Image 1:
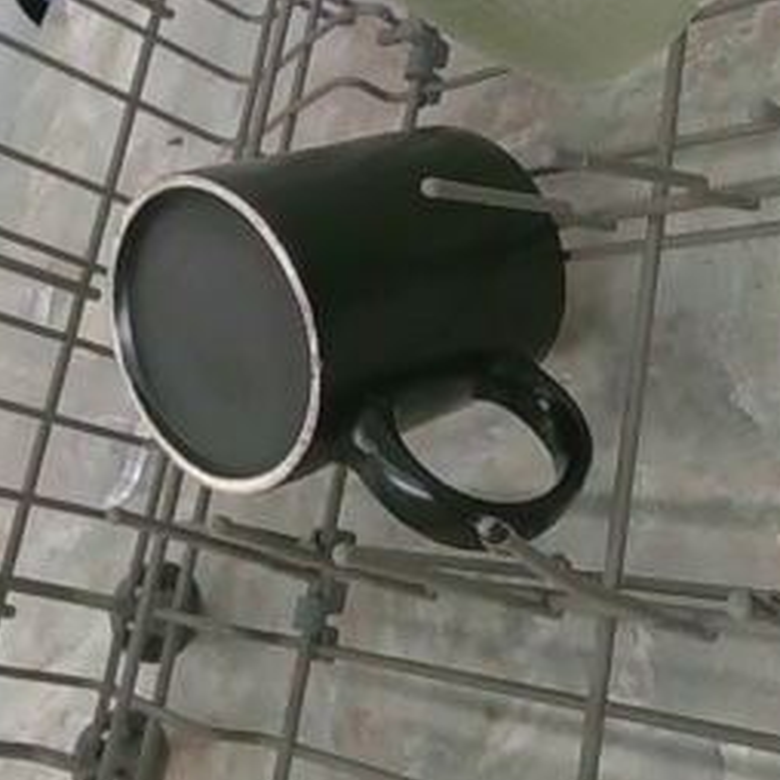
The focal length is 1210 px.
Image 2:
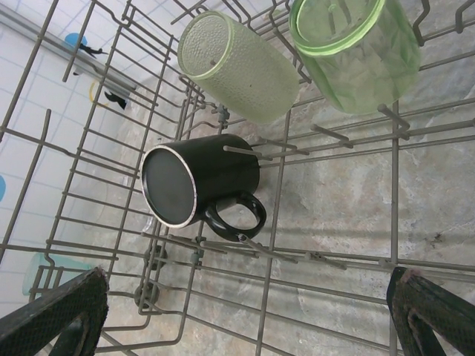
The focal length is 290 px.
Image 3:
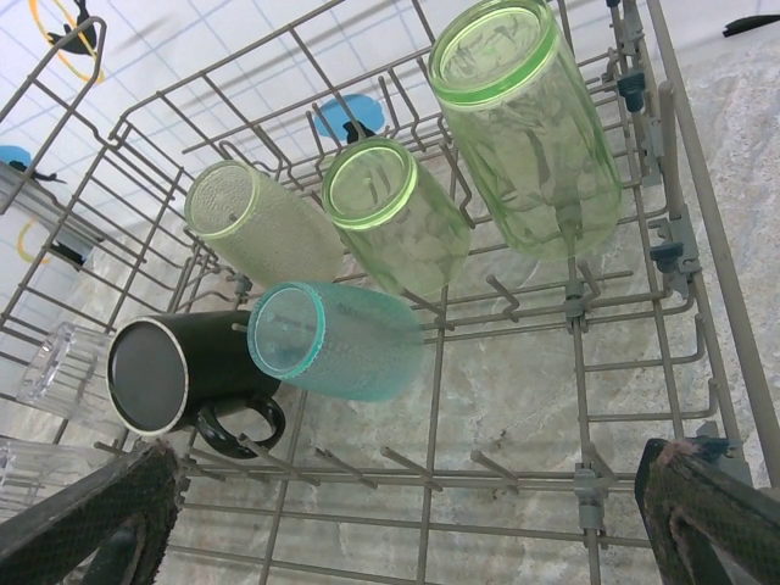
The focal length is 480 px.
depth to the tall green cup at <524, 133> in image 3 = 22.0 centimeters.
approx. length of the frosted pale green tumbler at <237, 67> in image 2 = 13.0 centimeters.
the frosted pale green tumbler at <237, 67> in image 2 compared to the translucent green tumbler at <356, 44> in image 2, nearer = The translucent green tumbler.
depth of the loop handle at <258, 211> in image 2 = 29.2 centimeters.
